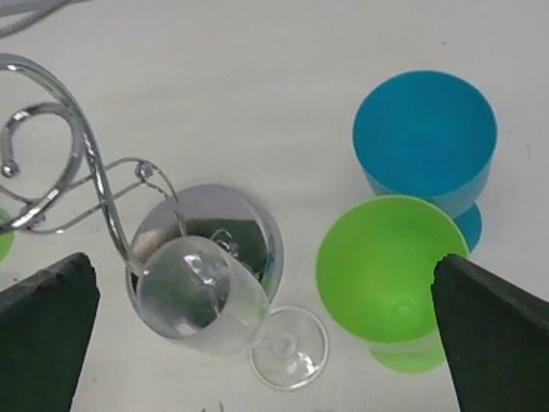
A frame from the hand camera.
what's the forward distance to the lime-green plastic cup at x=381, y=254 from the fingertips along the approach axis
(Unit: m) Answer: 0.121 m
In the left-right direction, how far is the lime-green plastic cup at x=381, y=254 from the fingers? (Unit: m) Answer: Right 0.070 m
